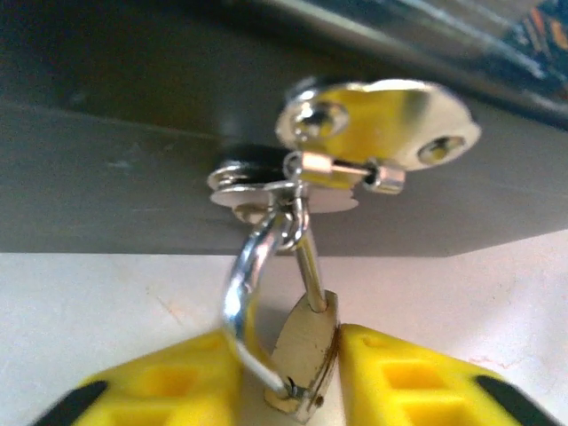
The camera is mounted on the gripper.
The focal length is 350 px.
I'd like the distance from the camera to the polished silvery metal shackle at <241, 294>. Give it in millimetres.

About 47 mm

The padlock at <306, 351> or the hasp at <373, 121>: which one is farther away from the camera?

The padlock

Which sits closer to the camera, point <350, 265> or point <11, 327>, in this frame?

Point <11, 327>

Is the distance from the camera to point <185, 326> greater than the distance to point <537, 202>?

Yes

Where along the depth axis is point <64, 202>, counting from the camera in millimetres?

About 57 mm

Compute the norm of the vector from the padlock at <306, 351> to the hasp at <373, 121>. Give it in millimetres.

About 64 mm

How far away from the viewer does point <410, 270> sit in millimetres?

About 139 mm

